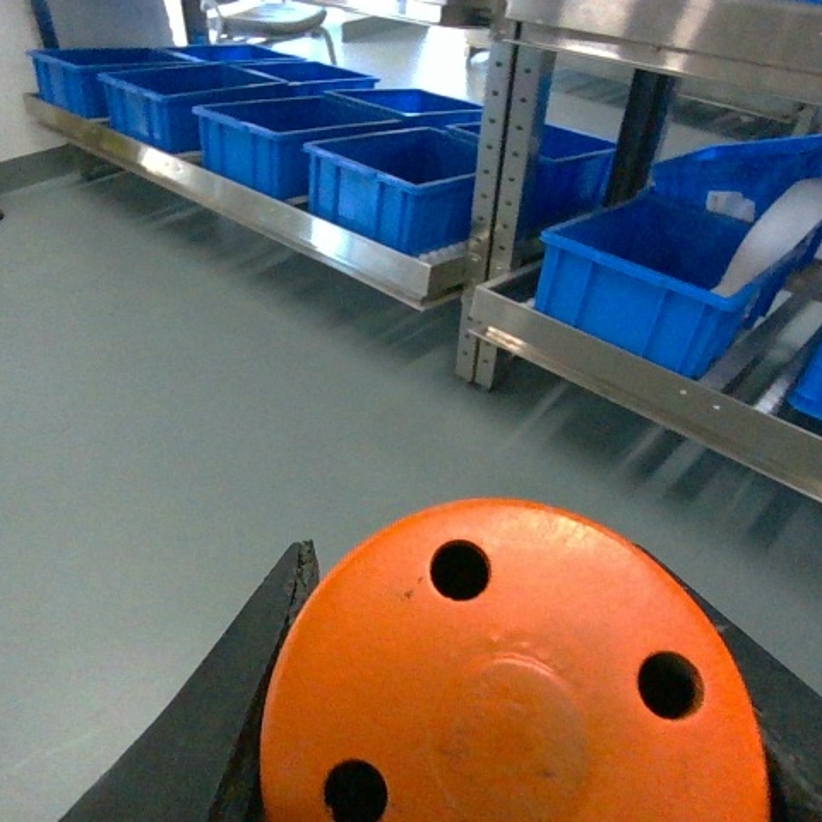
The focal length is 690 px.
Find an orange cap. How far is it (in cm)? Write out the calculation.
Pixel: (499, 663)
Opposite edges: (278, 661), (733, 661)
Size in the image = 733 − 278 = 455 px
Actual size ≈ 4.5 cm
Depth = focal length × actual size ÷ size in the image = 690 × 4.5 ÷ 455 = 6.8 cm
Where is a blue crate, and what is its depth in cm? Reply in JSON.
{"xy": [396, 187], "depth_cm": 144.7}
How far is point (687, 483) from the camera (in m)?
1.50
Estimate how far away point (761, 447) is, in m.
1.12
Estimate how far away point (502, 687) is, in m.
0.06
